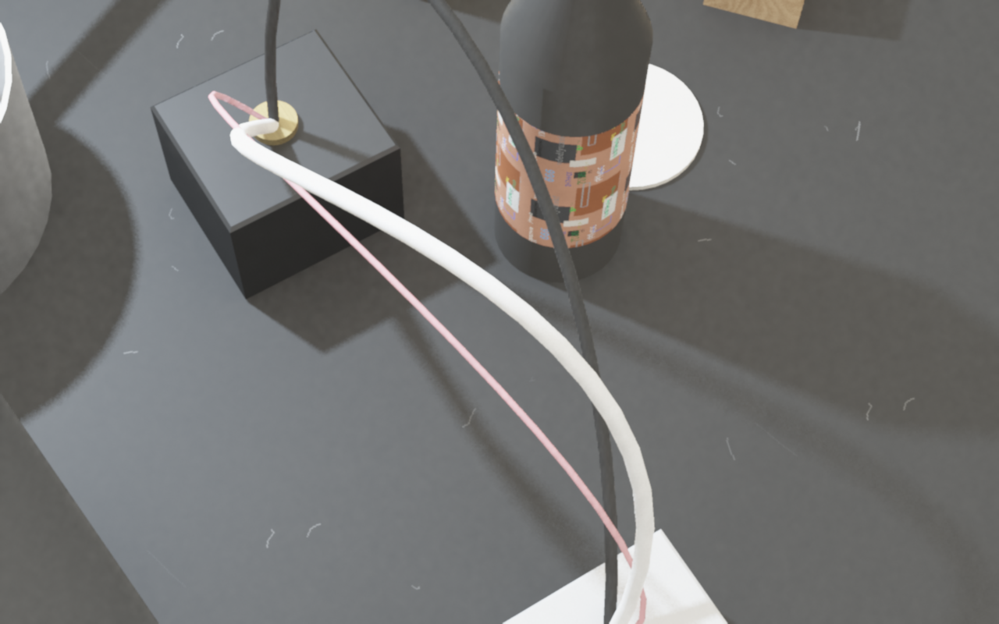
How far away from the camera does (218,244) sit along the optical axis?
37.74 inches

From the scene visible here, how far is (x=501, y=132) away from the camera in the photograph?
2.919ft

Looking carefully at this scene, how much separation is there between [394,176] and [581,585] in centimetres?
26.3

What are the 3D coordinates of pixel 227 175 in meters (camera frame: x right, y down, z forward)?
(-0.148, -0.075, 0.918)

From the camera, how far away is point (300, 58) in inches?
37.64

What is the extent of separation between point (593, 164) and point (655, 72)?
0.195m

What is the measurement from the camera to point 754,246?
3.262 ft

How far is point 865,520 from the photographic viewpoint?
2.998ft

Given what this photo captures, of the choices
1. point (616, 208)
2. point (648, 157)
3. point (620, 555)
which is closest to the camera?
point (620, 555)

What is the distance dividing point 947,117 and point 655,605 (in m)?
0.394

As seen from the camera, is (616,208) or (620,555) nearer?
(620,555)

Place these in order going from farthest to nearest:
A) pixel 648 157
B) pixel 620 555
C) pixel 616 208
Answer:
pixel 648 157 → pixel 616 208 → pixel 620 555

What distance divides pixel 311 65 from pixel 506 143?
0.457ft

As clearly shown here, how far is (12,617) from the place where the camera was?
1.043 feet

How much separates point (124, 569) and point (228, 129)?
0.807 feet

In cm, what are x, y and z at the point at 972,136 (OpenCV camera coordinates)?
(29.1, -10.8, 103.5)

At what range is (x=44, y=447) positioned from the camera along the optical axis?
36.41 inches

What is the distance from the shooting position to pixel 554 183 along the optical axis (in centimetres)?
88.8

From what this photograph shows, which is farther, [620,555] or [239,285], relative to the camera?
[239,285]

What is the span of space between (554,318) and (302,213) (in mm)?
157

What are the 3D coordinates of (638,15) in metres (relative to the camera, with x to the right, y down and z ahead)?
(0.067, -0.144, 0.815)

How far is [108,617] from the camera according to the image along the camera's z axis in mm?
334

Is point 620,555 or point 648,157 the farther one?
point 648,157
